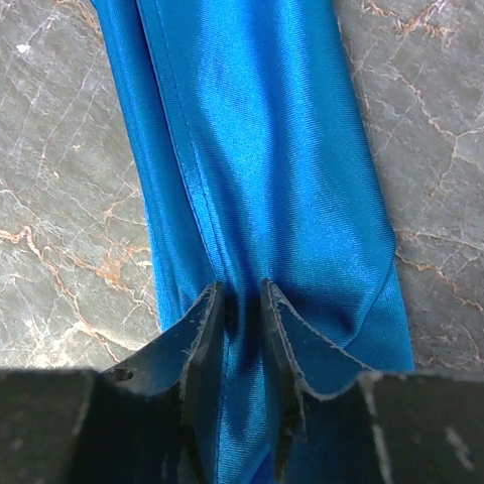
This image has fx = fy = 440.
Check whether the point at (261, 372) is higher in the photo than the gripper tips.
No.
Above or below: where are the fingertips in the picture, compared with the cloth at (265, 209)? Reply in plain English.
In the picture, the fingertips are below the cloth at (265, 209).
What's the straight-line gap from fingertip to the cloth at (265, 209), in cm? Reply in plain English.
2.9 centimetres, roughly.
